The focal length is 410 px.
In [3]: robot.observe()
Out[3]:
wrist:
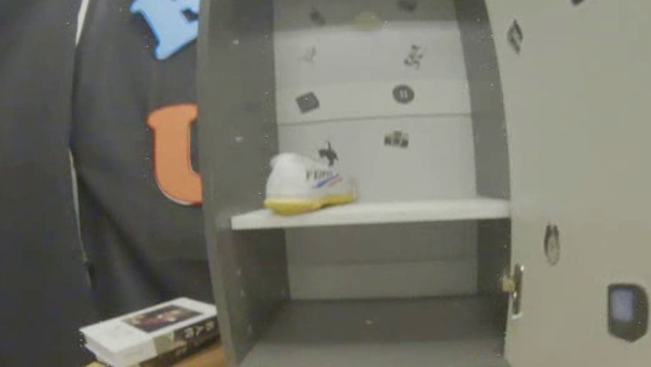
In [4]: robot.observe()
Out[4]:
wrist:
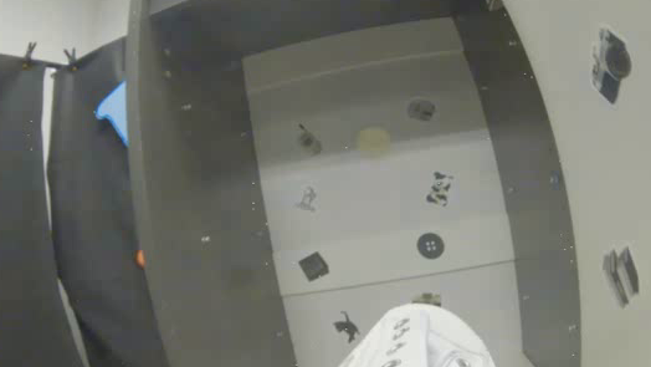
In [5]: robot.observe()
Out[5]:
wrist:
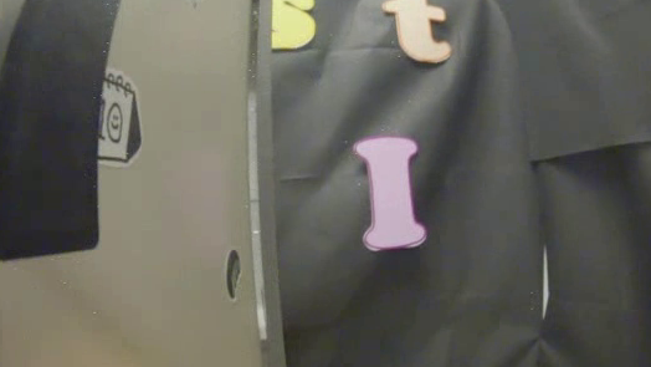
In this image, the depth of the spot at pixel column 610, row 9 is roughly 0.724 m.
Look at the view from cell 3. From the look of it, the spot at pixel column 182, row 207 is 0.742 m from the camera.
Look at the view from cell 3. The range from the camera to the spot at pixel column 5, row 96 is 0.640 m.
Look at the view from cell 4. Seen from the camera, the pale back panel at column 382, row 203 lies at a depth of 0.578 m.
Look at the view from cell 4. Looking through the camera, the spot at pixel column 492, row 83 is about 0.488 m away.
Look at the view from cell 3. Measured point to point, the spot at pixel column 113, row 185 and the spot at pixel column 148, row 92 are 0.226 m apart.
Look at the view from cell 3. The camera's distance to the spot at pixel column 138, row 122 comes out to 0.760 m.
